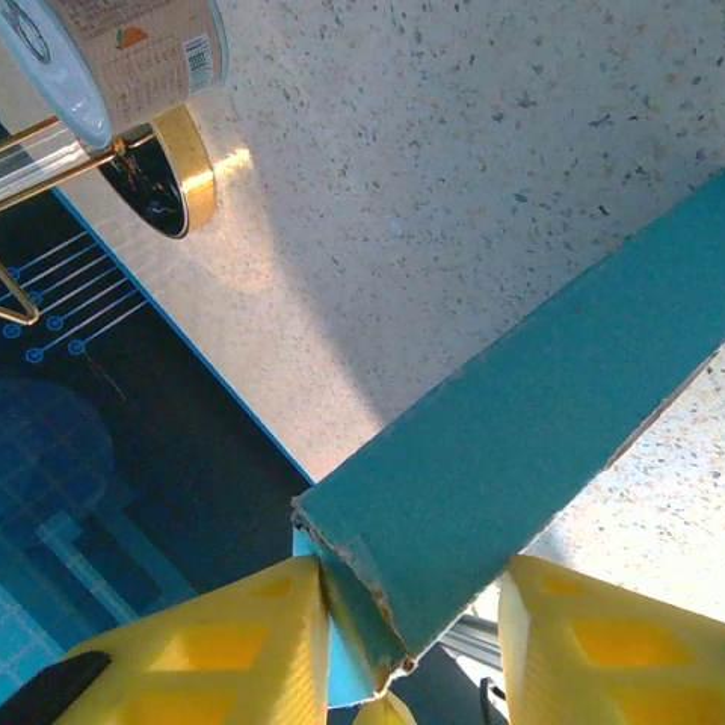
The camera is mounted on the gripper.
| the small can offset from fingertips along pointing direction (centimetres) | 18.0 |
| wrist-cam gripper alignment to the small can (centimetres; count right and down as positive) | (-11.5, -7.8) |
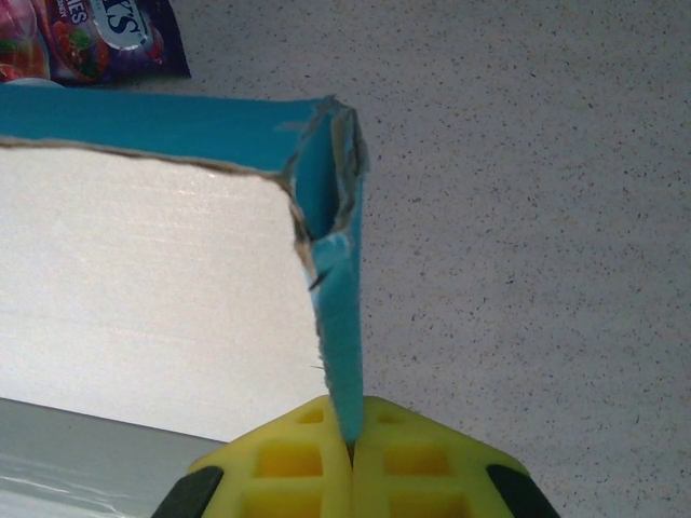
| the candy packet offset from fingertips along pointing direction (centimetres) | 28.0 |
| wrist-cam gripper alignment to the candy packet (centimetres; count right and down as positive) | (-21.0, -8.2) |
